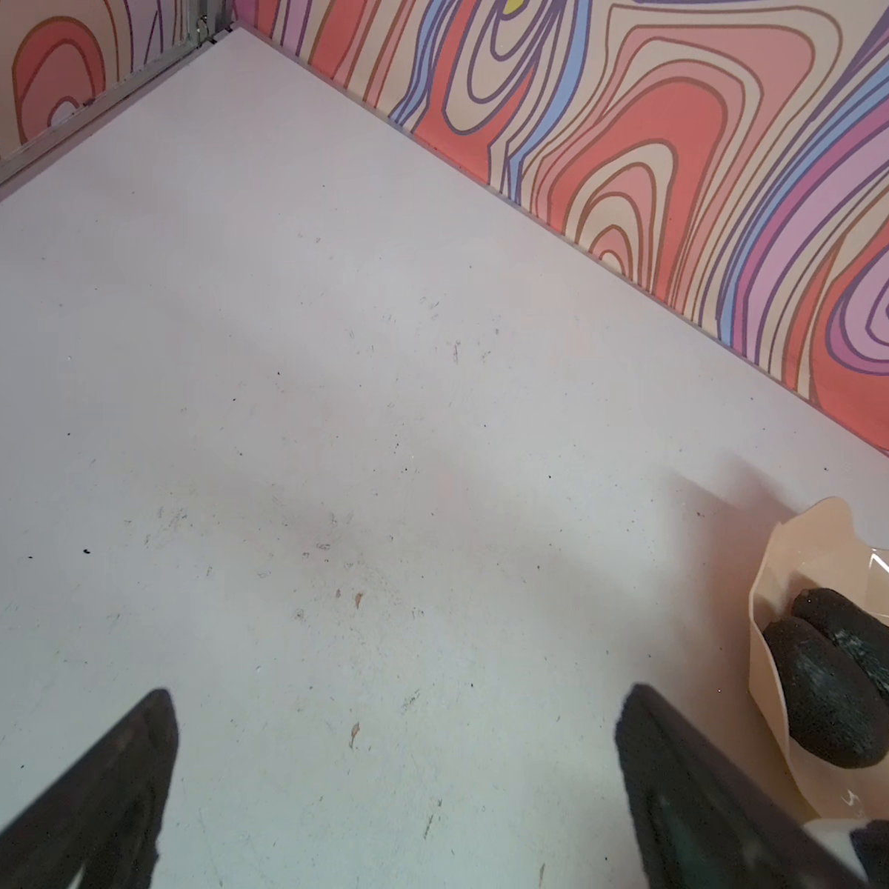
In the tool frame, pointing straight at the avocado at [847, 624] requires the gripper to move down.
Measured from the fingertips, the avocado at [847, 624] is 41.7 centimeters away.
